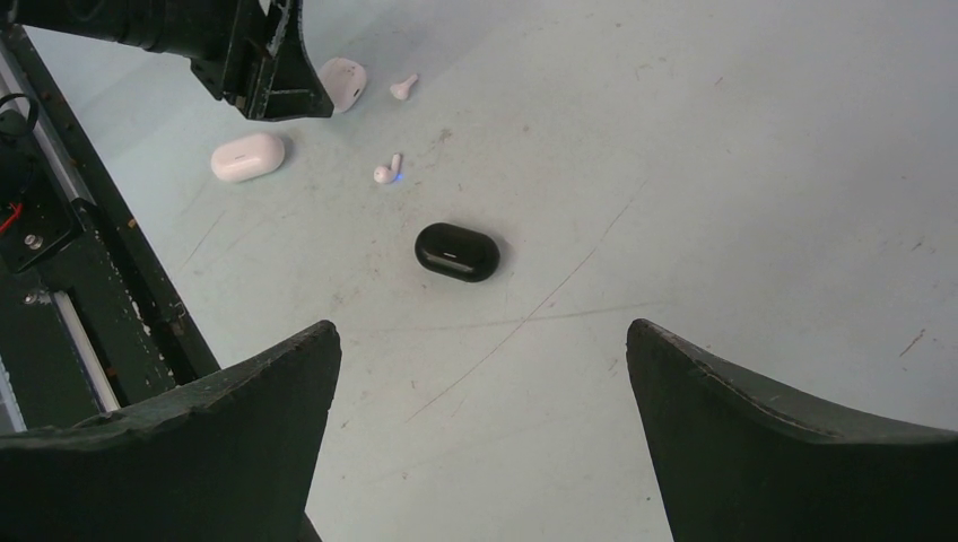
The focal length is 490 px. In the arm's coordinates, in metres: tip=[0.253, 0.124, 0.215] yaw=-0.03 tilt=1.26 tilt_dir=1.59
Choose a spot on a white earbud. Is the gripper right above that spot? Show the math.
White earbud: pixel (400, 89)
Spot straight below the gripper: (527, 404)
Error right in the image ~ -0.103 m
Error up in the image ~ 0.276 m
Image right, in the arm's axes = (cos(yaw), sin(yaw)) = (cos(-0.03), sin(-0.03)) = (1.000, -0.030)
Image up, in the arm's axes = (-sin(yaw), cos(yaw)) = (0.030, 1.000)
Move = error right * image right + error up * image up = -0.103 * (1.000, -0.030) + 0.276 * (0.030, 1.000) = (-0.095, 0.279) m
Goal = tip + move = (0.253, 0.124) + (-0.095, 0.279) = (0.158, 0.403) m
Length of the move = sqrt((-0.095)**2 + 0.279**2) = 0.295 m
Lined up (within 0.02 m)? 0.295 >= 0.02, so no
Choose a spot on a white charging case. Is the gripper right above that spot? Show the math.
White charging case: pixel (247, 157)
Spot straight below the gripper: (527, 404)
Error right in the image ~ -0.235 m
Error up in the image ~ 0.212 m
Image right, in the arm's axes = (cos(yaw), sin(yaw)) = (cos(-0.03), sin(-0.03)) = (1.000, -0.030)
Image up, in the arm's axes = (-sin(yaw), cos(yaw)) = (0.030, 1.000)
Move = error right * image right + error up * image up = -0.235 * (1.000, -0.030) + 0.212 * (0.030, 1.000) = (-0.229, 0.219) m
Goal = tip + move = (0.253, 0.124) + (-0.229, 0.219) = (0.024, 0.343) m
Length of the move = sqrt((-0.229)**2 + 0.219**2) = 0.317 m
Lined up (within 0.02 m)? 0.317 >= 0.02, so no
